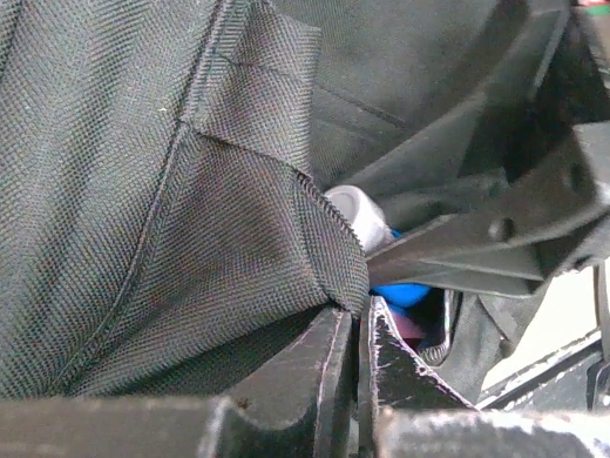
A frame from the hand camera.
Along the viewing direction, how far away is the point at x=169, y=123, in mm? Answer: The point at x=169, y=123 sits about 144 millimeters away.
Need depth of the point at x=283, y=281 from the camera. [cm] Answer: Approximately 13.1 centimeters.
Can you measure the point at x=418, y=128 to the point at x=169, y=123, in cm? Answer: Around 9.0 centimeters, point to point.
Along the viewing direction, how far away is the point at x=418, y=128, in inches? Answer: Looks like 7.3 inches.
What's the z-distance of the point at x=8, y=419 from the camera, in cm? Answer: The depth is 3.6 centimeters.
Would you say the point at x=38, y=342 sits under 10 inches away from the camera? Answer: Yes
